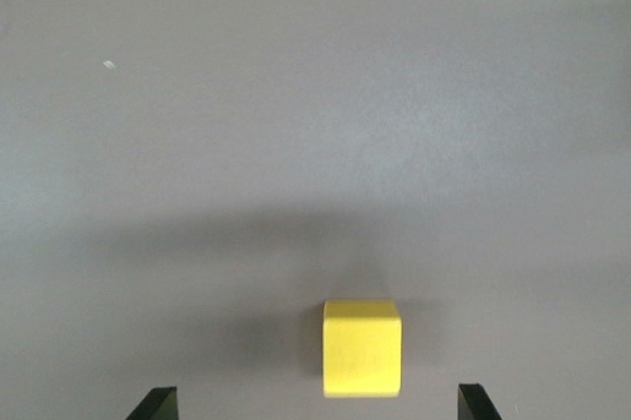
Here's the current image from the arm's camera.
Q: Find the true width of the small bright yellow cube. I need it in cm. Leave out the unit.
A: 4.8
